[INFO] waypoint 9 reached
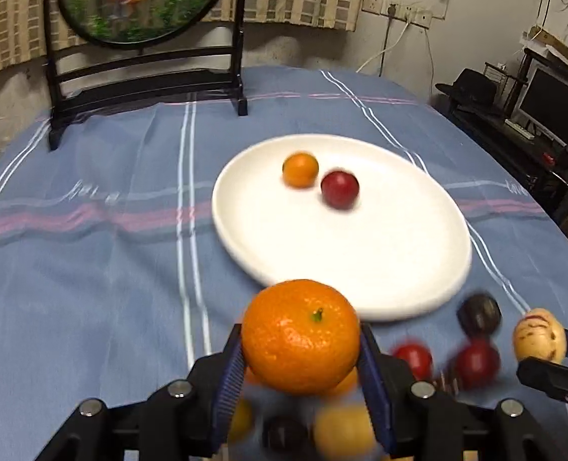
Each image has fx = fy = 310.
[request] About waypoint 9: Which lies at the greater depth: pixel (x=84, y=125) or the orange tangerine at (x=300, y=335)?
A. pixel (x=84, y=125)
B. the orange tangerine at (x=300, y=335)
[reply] A. pixel (x=84, y=125)
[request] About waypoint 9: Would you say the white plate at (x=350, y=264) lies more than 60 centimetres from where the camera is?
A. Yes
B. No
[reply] B. No
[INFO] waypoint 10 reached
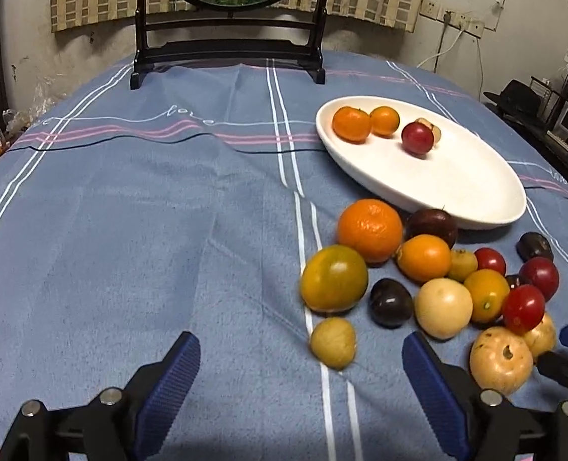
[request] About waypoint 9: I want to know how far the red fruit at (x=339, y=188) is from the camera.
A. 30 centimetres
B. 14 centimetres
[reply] A. 30 centimetres
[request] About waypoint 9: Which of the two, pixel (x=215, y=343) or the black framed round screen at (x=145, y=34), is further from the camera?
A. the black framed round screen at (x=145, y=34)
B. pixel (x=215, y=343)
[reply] A. the black framed round screen at (x=145, y=34)
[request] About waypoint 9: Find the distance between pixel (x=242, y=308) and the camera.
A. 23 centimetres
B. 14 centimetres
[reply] A. 23 centimetres
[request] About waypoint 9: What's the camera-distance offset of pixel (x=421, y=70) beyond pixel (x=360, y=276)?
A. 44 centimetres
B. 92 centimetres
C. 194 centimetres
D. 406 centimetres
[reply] B. 92 centimetres
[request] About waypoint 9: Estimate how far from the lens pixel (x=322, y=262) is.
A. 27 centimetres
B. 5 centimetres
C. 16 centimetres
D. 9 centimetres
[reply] A. 27 centimetres
